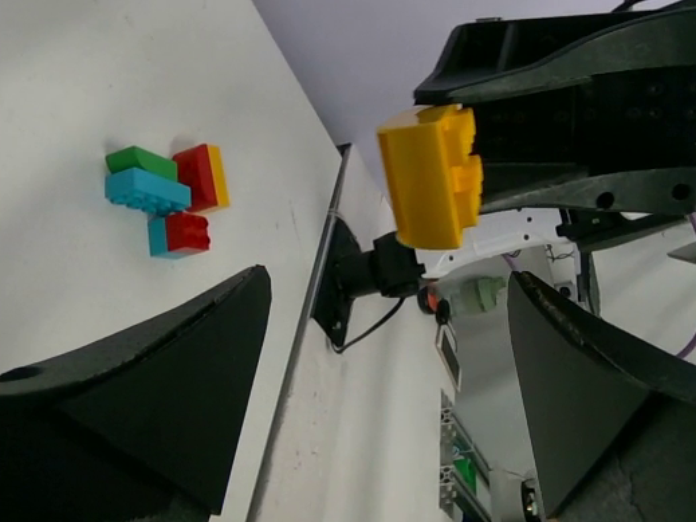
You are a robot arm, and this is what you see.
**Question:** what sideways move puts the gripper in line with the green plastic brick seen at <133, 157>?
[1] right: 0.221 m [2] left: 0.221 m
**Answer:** [2] left: 0.221 m

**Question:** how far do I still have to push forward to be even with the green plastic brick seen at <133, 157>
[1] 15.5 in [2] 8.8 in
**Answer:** [2] 8.8 in

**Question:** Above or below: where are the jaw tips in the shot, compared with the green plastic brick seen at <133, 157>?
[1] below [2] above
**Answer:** [1] below

